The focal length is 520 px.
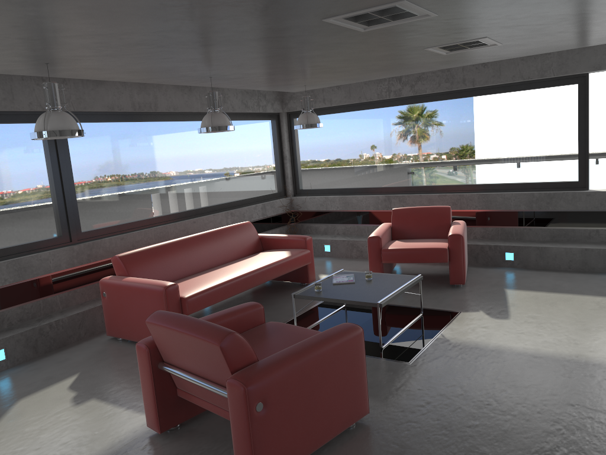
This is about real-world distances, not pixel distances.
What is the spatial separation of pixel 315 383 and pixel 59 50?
9.18 feet

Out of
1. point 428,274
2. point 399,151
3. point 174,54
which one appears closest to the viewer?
point 174,54

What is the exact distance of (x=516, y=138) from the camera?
24.0 ft

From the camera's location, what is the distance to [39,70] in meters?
4.28

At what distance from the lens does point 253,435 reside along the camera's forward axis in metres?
2.79

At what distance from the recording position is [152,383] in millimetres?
3461

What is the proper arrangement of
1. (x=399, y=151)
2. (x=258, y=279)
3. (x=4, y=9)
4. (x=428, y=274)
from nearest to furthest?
(x=4, y=9), (x=258, y=279), (x=428, y=274), (x=399, y=151)

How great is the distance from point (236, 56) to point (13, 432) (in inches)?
132

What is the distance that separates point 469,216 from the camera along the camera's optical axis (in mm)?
7683

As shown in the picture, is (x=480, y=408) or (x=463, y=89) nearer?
(x=480, y=408)

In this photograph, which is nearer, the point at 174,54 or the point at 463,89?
the point at 174,54

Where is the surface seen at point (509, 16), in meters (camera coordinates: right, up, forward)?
(1.48, 1.50, 3.75)

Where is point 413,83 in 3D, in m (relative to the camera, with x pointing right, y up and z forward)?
(1.64, 2.13, 7.80)

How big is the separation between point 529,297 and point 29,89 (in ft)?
19.0

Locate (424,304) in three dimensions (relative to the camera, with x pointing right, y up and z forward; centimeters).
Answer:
(135, -86, 585)

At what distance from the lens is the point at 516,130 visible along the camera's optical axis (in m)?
7.30

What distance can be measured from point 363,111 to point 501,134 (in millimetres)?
2219

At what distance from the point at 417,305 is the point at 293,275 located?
1.91 m

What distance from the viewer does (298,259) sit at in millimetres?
6633

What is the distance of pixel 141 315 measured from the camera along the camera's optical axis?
5.17m

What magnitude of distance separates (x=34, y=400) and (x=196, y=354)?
2065 mm

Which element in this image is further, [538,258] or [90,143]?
[538,258]

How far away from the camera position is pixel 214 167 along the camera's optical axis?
7992 millimetres
